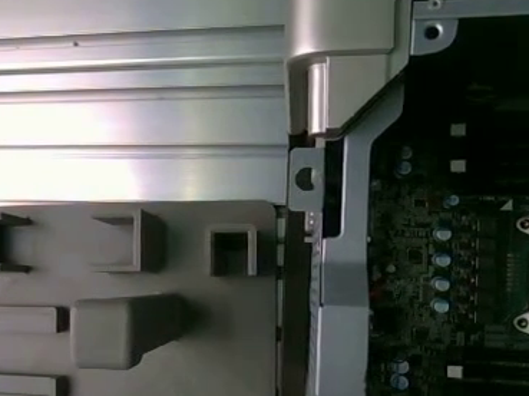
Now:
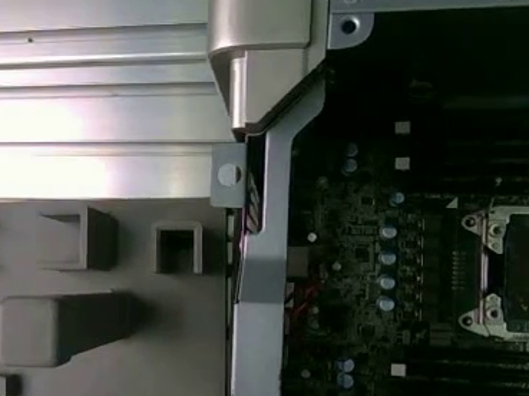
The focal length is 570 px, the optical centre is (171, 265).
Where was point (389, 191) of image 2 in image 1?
[442, 193]
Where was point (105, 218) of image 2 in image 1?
[154, 221]
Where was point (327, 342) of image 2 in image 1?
[381, 343]
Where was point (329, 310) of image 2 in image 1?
[382, 312]
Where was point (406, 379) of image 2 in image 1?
[462, 381]
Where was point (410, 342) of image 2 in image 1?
[465, 343]
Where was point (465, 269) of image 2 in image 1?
[519, 270]
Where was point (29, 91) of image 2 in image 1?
[76, 94]
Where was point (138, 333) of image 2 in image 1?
[188, 335]
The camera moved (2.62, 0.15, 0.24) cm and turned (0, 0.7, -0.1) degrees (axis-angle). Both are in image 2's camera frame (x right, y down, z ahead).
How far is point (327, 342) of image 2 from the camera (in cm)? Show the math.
Same point in image 1: (381, 343)
Lens distortion: small
Without the rotation = (381, 343) rotated by (0, -0.7, 0.1) degrees = (373, 343)
Disparity in x = 373 - 327 = 46 px
Pixels from centre = 373 - 171 = 202 px
Depth = (focal length * move right - pixels from centre * move ahead) / disparity = (570 * 2.62 - 202 * 0.24) / 46 = (1493.4 - 48.48) / 46 = 1444.92 / 46 = 31.4 cm
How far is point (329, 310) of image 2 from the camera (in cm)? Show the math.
Same point in image 1: (382, 312)
Lens distortion: small
Without the rotation = (382, 312) rotated by (0, -0.7, 0.1) degrees = (374, 312)
Disparity in x = 374 - 329 = 45 px
Pixels from centre = 374 - 171 = 203 px
Depth = (focal length * move right - pixels from centre * move ahead) / disparity = (570 * 2.62 - 203 * 0.24) / 45 = (1493.4 - 48.72) / 45 = 1444.68 / 45 = 32.1 cm
